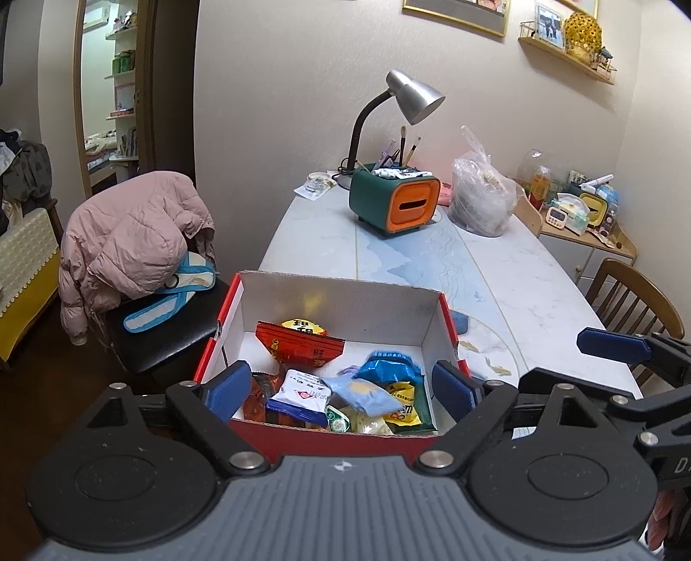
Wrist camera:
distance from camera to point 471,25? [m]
0.791 m
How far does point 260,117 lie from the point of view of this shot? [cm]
104.8 cm
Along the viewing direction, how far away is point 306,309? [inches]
17.5 in
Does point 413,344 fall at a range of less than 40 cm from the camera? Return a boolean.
false
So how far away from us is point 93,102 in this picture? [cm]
218.0 cm
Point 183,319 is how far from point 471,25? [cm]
138.4 cm
